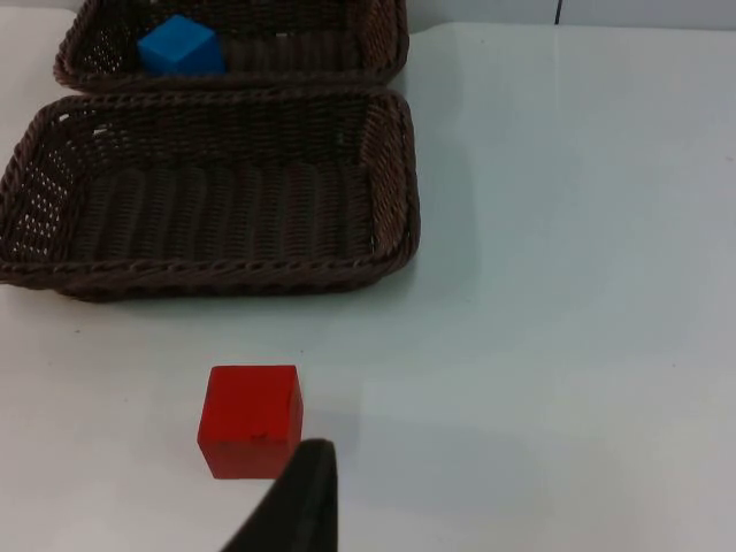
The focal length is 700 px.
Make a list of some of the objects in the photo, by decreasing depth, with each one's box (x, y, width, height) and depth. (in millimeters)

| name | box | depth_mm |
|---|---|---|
| dark brown wicker basket | [54, 0, 354, 93] | 686 |
| blue cube | [138, 15, 87, 61] | 585 |
| dark brown wicker basket | [0, 87, 420, 213] | 549 |
| red cube | [198, 366, 104, 114] | 380 |

